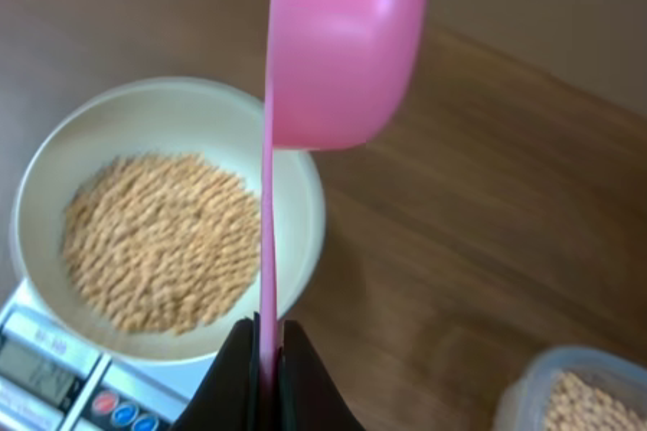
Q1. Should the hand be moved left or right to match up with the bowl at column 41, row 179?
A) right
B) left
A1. B

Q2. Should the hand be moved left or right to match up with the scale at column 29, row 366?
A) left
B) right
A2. A

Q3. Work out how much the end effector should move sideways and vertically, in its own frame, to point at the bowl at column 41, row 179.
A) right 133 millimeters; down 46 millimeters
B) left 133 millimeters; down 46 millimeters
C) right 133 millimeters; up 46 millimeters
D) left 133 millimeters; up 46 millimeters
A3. B

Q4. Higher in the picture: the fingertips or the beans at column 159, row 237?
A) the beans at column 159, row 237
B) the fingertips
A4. A

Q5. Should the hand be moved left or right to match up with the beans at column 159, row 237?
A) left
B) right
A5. A

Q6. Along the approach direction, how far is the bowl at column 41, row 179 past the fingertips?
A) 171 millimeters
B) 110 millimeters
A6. A

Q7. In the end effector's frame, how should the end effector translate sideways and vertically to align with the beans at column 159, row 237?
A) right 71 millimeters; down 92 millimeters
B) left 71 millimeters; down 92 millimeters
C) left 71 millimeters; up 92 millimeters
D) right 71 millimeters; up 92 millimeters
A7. B

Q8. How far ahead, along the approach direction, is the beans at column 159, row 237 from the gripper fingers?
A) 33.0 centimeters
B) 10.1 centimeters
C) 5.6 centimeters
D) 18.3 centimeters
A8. D

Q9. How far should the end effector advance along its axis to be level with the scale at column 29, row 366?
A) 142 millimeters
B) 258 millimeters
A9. A

